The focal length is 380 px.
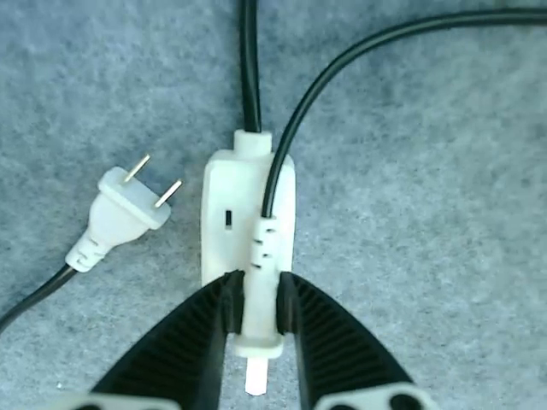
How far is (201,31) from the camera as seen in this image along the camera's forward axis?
0.388 feet

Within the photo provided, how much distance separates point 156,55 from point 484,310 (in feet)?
0.552

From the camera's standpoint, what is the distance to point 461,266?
0.534ft

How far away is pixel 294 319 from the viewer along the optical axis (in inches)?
4.24

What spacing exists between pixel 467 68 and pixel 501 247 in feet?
0.249

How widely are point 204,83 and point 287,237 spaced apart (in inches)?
2.30

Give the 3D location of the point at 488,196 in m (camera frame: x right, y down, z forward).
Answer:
(0.078, -0.004, 0.149)

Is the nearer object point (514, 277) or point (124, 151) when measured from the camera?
point (124, 151)

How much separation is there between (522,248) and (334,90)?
0.343 feet

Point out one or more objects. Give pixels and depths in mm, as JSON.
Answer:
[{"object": "white plug", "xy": [260, 256], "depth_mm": 122}, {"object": "long white socket", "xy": [223, 214], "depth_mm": 133}]

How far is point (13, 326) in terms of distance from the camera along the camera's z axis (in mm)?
161

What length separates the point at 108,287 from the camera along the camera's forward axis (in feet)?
0.513

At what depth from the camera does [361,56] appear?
124 mm

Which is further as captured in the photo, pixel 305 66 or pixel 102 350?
pixel 102 350

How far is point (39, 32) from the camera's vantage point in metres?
0.116

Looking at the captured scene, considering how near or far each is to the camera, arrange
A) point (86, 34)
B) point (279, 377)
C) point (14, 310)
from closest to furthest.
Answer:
point (86, 34)
point (14, 310)
point (279, 377)

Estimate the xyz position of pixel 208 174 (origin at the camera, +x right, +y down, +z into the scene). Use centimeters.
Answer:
(-2.6, -1.0, 12.9)

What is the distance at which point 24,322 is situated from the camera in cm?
16.1
